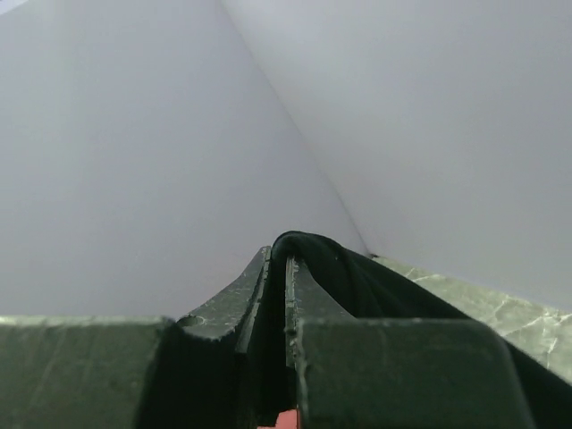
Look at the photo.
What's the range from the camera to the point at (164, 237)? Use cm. The depth at the point at (164, 237) is 69.4 cm.
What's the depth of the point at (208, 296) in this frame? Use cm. From the viewpoint of this photo, the point at (208, 296) is 76.1 cm away.
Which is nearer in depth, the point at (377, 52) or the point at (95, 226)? Between the point at (377, 52) and the point at (95, 226), the lens is nearest to the point at (377, 52).
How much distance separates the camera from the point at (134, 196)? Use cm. Measured from the camera, the point at (134, 196) is 65.5 cm away.
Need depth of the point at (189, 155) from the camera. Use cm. The distance between the camera and the point at (189, 155) comes out to 70.2 cm.
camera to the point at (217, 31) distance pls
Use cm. The z-distance from the camera to the point at (217, 31) is 69.8 cm.
